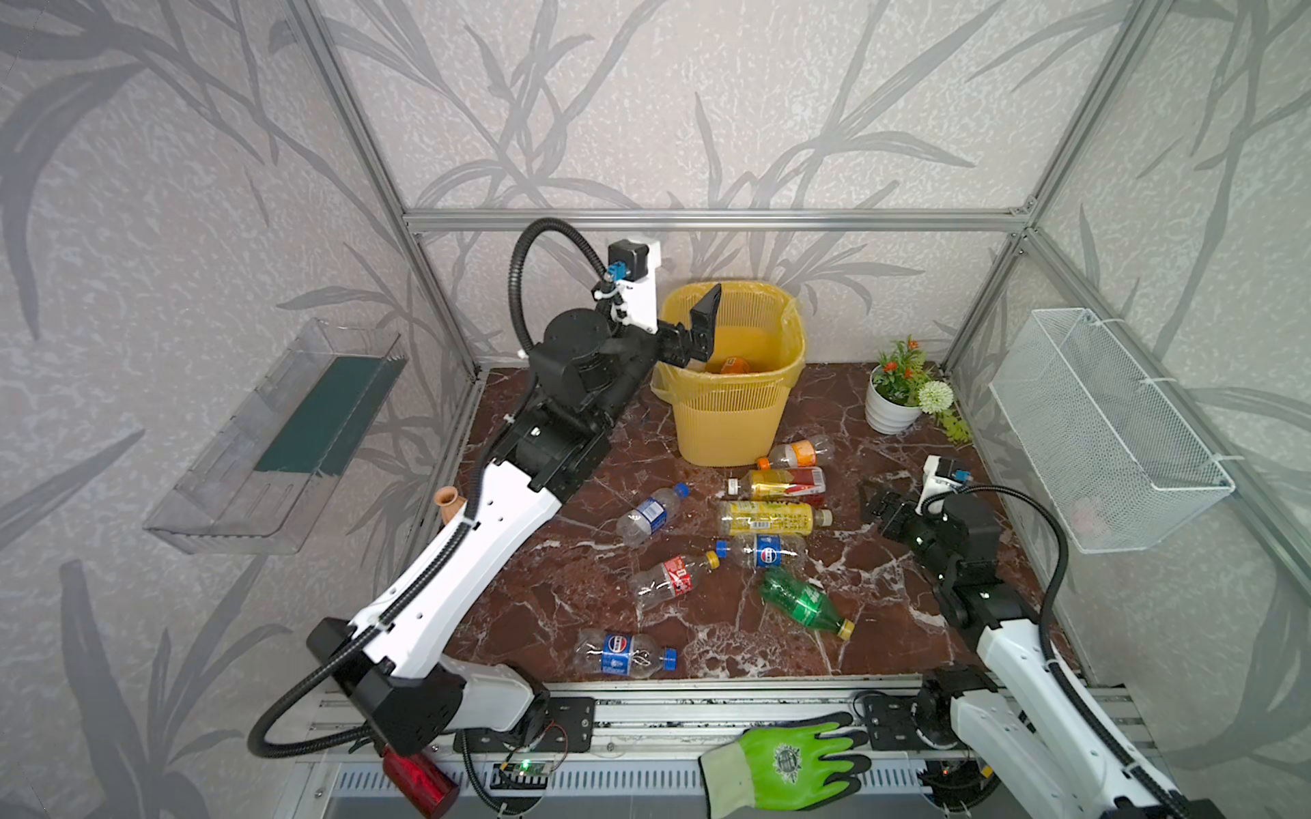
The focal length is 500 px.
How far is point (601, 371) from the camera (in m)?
0.445
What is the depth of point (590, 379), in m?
0.446
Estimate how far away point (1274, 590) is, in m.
0.588
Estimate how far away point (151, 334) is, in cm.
53.5
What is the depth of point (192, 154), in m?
0.575
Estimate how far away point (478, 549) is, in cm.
42.1
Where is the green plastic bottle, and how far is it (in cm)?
(807, 602), 81.1 cm
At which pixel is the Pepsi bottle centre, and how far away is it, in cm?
(756, 551), 87.3 cm
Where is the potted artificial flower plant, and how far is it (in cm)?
(905, 385), 100.0 cm
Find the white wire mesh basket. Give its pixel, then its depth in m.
(1137, 484), 0.618 m
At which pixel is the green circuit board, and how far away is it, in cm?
(532, 771), 71.6 cm
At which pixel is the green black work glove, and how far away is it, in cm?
(797, 766), 70.4 cm
